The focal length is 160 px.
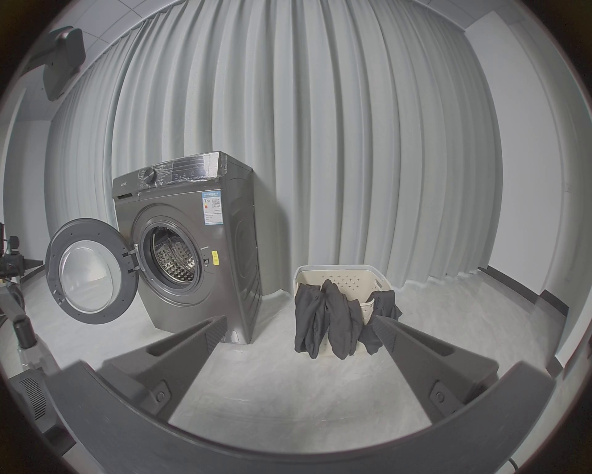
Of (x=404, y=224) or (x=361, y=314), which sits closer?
(x=361, y=314)

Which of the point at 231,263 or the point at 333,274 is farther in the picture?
the point at 333,274

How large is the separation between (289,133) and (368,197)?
595 mm

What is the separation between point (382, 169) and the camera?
0.88 meters

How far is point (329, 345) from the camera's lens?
56.7cm

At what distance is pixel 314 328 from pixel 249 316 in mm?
370

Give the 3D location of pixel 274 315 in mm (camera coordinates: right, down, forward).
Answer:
(-130, 475, 903)

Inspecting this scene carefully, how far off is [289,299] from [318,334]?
58.5 cm

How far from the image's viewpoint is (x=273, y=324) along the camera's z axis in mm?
833

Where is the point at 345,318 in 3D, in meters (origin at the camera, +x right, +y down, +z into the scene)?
(0.161, 0.266, 0.476)

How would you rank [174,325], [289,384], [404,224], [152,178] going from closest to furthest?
1. [152,178]
2. [289,384]
3. [174,325]
4. [404,224]

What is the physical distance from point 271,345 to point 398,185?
117.2cm

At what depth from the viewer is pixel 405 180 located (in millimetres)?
901

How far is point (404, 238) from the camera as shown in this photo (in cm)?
98.3

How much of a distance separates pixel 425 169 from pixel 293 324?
52.95 inches

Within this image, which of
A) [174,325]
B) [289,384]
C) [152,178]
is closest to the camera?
[152,178]

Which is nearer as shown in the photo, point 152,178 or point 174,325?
point 152,178

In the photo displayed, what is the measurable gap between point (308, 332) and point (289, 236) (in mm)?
577

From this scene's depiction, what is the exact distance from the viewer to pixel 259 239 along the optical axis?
0.95m

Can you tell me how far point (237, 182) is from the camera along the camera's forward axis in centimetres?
61.7

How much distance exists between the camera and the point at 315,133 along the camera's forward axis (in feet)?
2.78

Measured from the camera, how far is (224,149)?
84.4cm

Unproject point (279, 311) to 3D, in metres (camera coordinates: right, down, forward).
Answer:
(-0.103, 0.464, 0.938)
